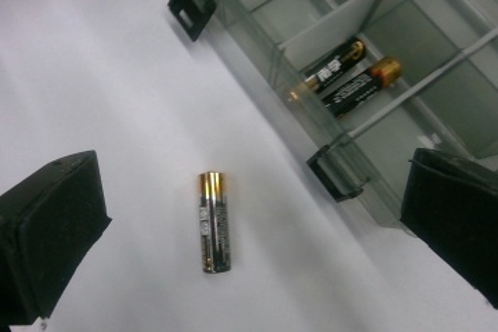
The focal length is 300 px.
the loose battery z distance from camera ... 14.6cm
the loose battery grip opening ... 1.3cm
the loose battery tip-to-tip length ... 4.8cm
